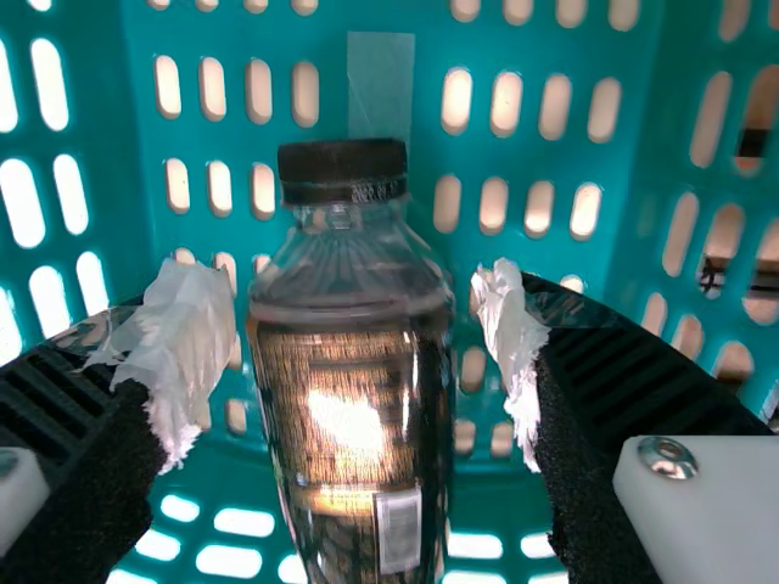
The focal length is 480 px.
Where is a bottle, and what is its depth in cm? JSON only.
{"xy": [349, 304], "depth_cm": 12.7}
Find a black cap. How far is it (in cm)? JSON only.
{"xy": [325, 170], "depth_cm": 13.0}
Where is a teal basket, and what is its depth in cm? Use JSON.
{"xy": [564, 158], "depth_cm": 18.0}
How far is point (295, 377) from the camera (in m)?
0.13
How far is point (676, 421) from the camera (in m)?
0.08
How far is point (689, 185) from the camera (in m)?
0.16
